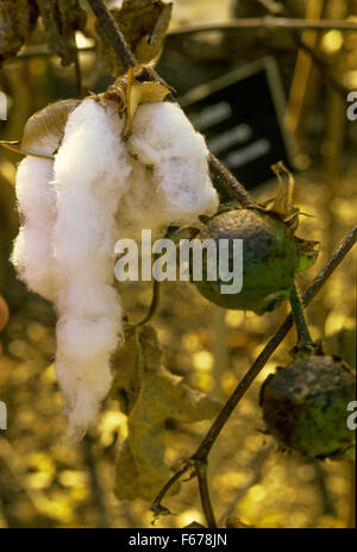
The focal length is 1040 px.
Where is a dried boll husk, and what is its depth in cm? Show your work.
Position in the image: (257, 258)
Edge pixels: (255, 312), (258, 209)
Apparent size = sqrt((258 - 255)^2 + (312 - 209)^2) = 103 px
Real size: about 3.1 cm
Depth = focal length * real size / apparent size = 1040 * 3.1 / 103 = 31.3 cm
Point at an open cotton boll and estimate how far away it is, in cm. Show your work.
Position in the image: (87, 256)
Edge pixels: (80, 434), (92, 99)
Apparent size = sqrt((92 - 80)^2 + (434 - 99)^2) = 335 px
Real size: about 10.3 cm
Depth = focal length * real size / apparent size = 1040 * 10.3 / 335 = 32.0 cm
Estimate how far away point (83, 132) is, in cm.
31.6
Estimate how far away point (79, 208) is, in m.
0.31
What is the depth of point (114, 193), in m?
0.32
